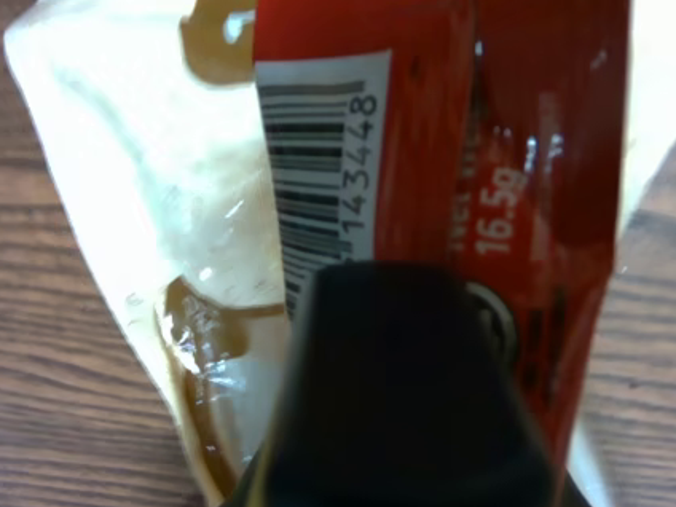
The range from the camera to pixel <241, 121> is 5in.
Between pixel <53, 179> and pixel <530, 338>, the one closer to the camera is pixel <530, 338>.
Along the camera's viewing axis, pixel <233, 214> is 5in out.
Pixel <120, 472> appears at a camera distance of 6in.
